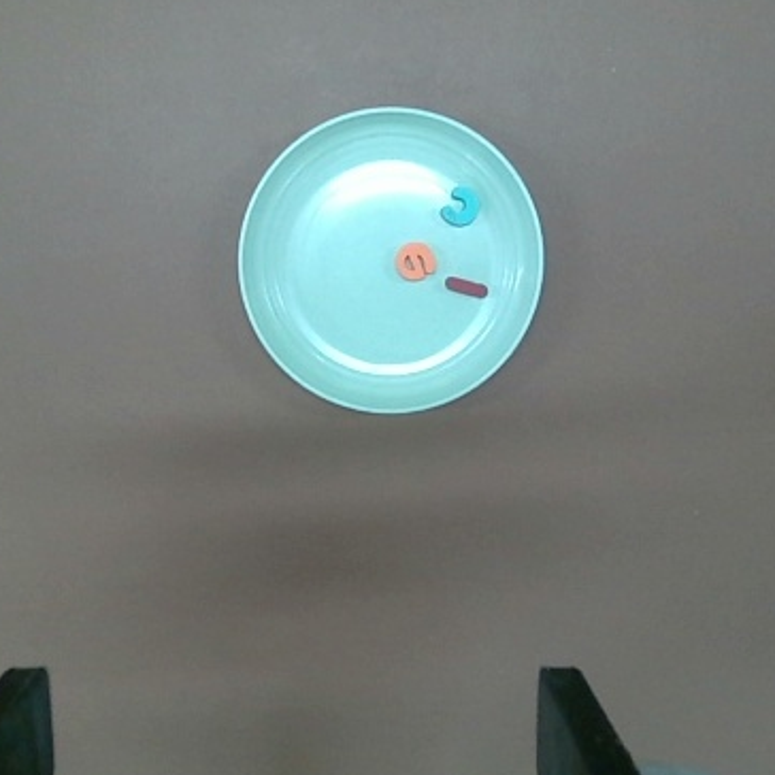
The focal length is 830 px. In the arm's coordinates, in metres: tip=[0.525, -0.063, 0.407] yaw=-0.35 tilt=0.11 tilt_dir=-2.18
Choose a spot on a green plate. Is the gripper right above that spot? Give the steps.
Green plate: at (377, 341)
Where the gripper would land: (351, 347)
Gap right in the picture ≈ 0.018 m
Gap up in the picture ≈ 0.003 m
Picture right, in the arm's axes = (cos(yaw), sin(yaw)) = (cos(-0.35), sin(-0.35)) = (0.939, -0.343)
Picture up, in the arm's axes = (-sin(yaw), cos(yaw)) = (0.343, 0.939)
Move = gap right * picture right + gap up * picture up = 0.018 * (0.939, -0.343) + 0.003 * (0.343, 0.939) = (0.018, -0.003) m
Goal = tip + move = (0.525, -0.063) + (0.018, -0.003) = (0.543, -0.066) m
Length of the move = sqrt(0.018^2 + (-0.003)^2) = 0.018 m
Lined up (within 0.02 m)? 0.018 < 0.02, so yes
